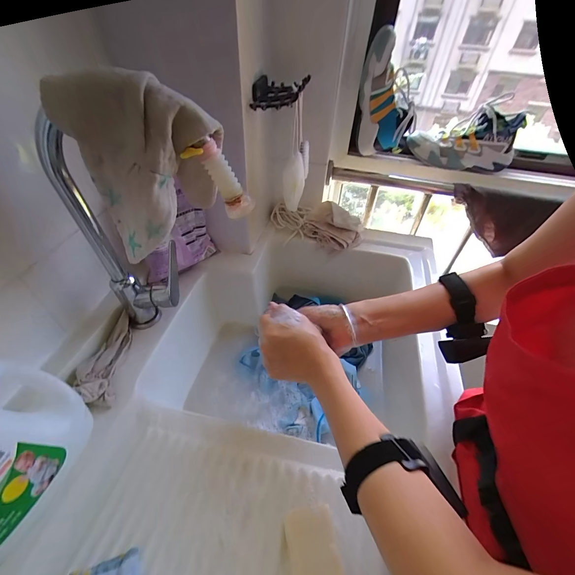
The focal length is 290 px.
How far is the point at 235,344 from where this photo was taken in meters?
0.661

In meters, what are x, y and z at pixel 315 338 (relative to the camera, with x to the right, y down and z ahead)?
(0.036, 0.065, 0.368)

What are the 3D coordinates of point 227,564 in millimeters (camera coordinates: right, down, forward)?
(-63, 291, 306)

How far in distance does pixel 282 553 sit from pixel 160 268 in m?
0.469

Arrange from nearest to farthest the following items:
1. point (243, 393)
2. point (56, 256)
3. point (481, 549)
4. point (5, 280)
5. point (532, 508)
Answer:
point (481, 549) → point (532, 508) → point (5, 280) → point (56, 256) → point (243, 393)

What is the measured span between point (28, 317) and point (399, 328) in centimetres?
51.3

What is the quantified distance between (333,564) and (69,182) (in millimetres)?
523

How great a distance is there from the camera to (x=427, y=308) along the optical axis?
379 mm

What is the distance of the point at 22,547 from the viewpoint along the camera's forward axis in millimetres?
312

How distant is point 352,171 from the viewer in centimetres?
73.8

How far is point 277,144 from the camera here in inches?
23.04

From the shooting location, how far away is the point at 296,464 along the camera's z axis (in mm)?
373

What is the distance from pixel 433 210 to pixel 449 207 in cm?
3.8

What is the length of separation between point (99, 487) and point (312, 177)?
2.175 ft

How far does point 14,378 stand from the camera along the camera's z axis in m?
0.309

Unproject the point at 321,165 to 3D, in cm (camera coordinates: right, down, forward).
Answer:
(7.8, -27.9, 66.9)

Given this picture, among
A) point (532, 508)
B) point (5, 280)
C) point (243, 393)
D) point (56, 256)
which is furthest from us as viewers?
point (243, 393)

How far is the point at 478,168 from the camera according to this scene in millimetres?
705

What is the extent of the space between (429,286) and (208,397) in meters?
0.437

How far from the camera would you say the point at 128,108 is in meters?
0.290

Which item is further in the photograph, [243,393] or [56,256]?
[243,393]

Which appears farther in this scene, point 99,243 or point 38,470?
point 99,243

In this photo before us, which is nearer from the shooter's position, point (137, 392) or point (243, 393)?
point (137, 392)
